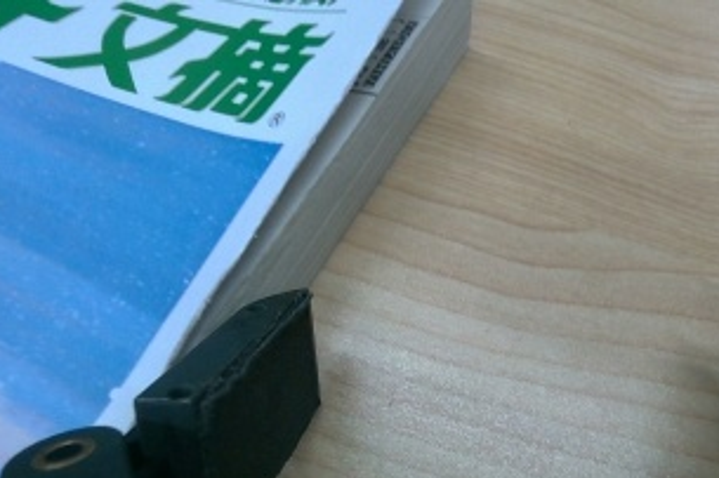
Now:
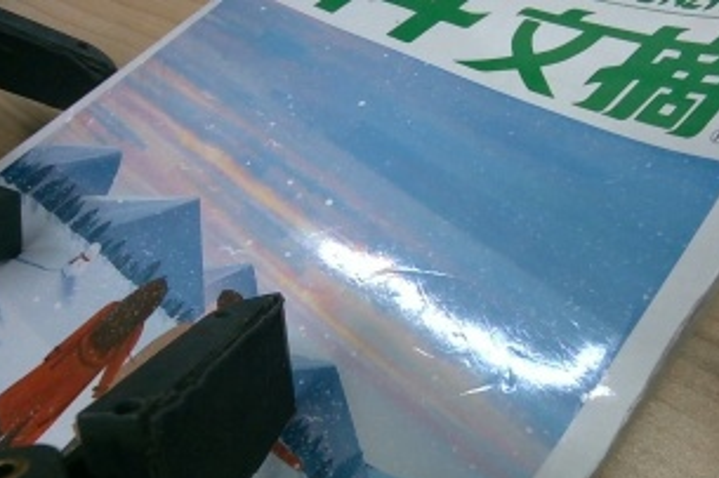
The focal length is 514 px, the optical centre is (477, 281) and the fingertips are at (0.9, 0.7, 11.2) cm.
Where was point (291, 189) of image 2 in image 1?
out of view
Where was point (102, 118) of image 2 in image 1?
out of view
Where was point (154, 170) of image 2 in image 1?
out of view
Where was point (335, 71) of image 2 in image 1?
out of view
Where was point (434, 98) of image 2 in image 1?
[3, 98]
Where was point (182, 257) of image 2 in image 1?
out of view
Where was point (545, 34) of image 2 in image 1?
[140, 28]
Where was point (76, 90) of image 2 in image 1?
out of view
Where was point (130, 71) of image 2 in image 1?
out of view
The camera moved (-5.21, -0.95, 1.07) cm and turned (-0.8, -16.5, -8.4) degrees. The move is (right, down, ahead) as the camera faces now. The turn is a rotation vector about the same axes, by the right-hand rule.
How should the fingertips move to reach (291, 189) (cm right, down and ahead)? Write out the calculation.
Match in image 1: out of view, so can't triangulate
Depth ≈ 12.2 cm
Right of the camera = (x − centre x) × depth ÷ focal length = (291 − 477) × 12.2 ÷ 514 = -4.4 cm
Down from the camera = (y − centre y) × depth ÷ focal length = (189 − 281) × 12.2 ÷ 514 = -2.2 cm
From the fingertips = (right, down, depth) − fingertips = (-4.4, -2.2, 12.2) − (0.9, 0.7, 11.2) = (-5.3, -2.9, 1.0) cm
Would closing now pinch that exact spot? no
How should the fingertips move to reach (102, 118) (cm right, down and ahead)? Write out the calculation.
Match in image 1: out of view, so can't triangulate
Depth ≈ 14.8 cm
Right of the camera = (x − centre x) × depth ÷ focal length = (102 − 477) × 14.8 ÷ 514 = -10.8 cm
Down from the camera = (y − centre y) × depth ÷ focal length = (118 − 281) × 14.8 ÷ 514 = -4.7 cm
From the fingertips = (right, down, depth) − fingertips = (-10.8, -4.7, 14.8) − (0.9, 0.7, 11.2) = (-11.7, -5.4, 3.6) cm
Would closing now pinch that exact spot? no
